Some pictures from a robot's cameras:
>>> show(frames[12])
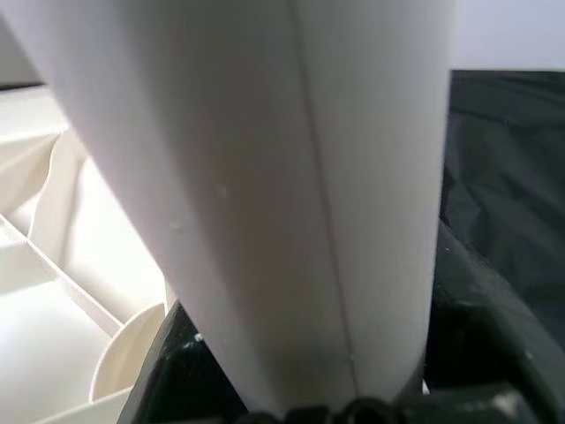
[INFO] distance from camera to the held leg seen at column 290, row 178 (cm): 5
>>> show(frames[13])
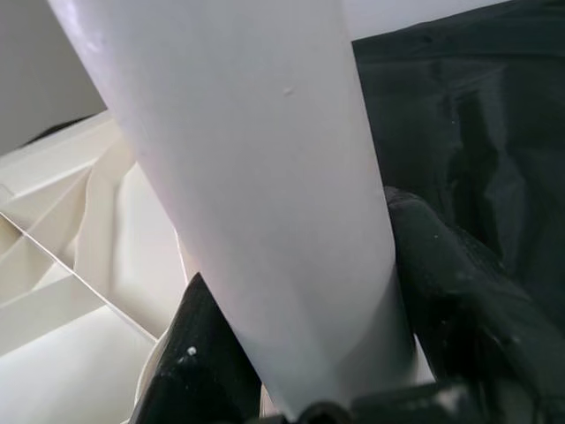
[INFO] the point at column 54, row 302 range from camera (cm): 24
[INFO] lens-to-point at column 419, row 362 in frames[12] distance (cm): 7
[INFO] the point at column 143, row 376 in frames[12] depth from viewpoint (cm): 6
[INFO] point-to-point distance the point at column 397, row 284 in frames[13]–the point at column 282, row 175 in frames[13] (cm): 3
